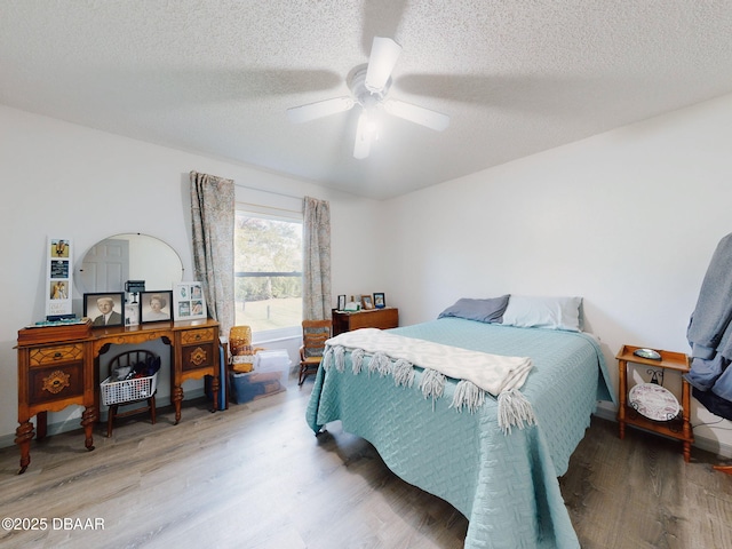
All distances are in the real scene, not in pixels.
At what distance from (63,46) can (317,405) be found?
263cm

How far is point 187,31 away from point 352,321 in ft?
9.62

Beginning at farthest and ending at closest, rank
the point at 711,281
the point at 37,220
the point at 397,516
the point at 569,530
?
the point at 37,220, the point at 711,281, the point at 397,516, the point at 569,530

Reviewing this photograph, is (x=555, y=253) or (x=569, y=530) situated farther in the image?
(x=555, y=253)

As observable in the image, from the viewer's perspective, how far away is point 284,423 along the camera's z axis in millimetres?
2273

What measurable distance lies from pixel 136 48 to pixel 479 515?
278 cm

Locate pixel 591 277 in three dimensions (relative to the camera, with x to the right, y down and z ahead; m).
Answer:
(2.04, 0.03, 2.46)

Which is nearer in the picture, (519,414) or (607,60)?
(519,414)

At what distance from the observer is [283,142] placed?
2.51m

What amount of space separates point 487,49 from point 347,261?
2.90 m

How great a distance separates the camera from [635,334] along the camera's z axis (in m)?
2.23

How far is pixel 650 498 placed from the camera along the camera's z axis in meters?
1.50

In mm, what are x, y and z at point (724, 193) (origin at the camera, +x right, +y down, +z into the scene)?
(2486, -559, 1887)

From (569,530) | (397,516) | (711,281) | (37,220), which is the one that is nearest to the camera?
(569,530)

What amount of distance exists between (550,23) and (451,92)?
1.96 feet

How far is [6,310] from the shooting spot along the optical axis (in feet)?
6.61

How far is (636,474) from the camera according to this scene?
1.69 m

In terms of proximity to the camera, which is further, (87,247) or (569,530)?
(87,247)

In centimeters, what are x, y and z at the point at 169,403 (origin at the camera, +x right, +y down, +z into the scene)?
(-189, 124, 262)

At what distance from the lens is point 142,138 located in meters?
2.48

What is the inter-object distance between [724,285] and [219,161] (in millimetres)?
4167

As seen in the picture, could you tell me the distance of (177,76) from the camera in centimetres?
168

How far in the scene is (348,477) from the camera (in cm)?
167
